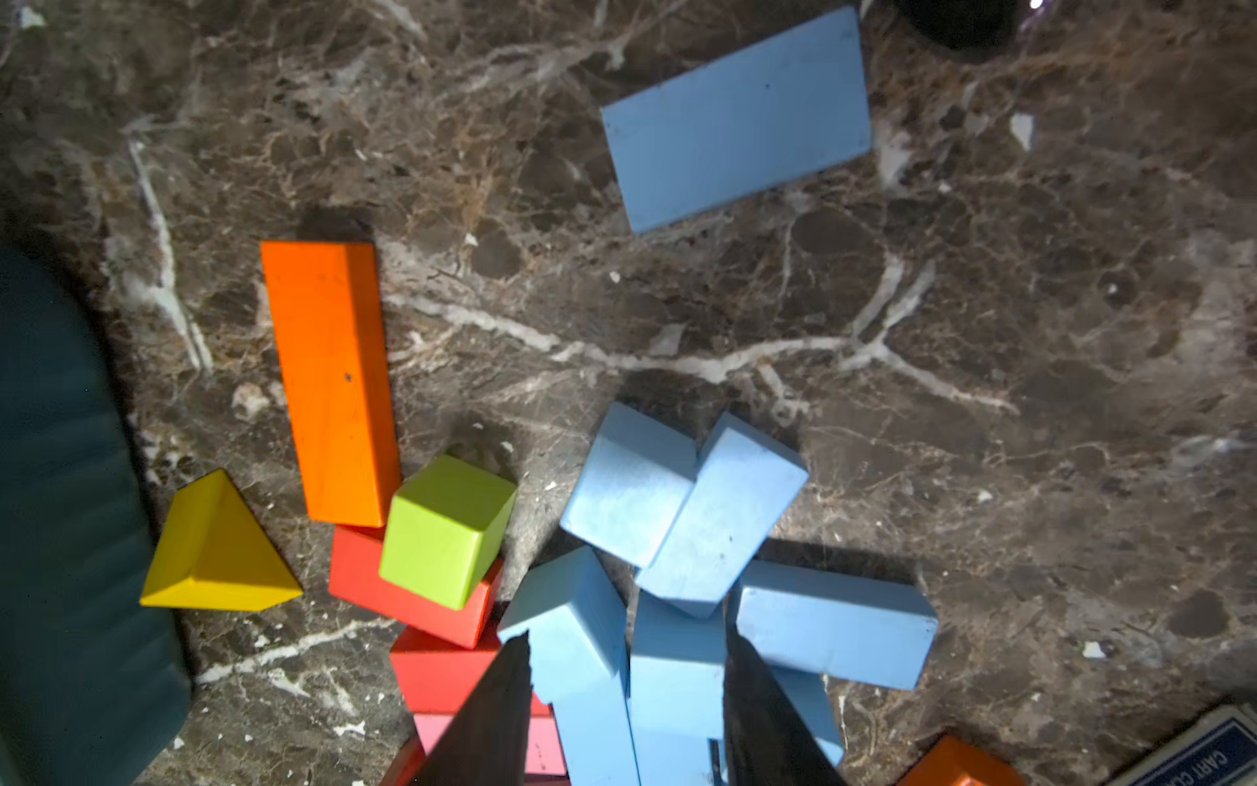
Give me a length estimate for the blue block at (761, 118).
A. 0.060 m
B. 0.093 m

A

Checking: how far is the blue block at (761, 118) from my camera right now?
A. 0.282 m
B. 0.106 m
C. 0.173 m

B

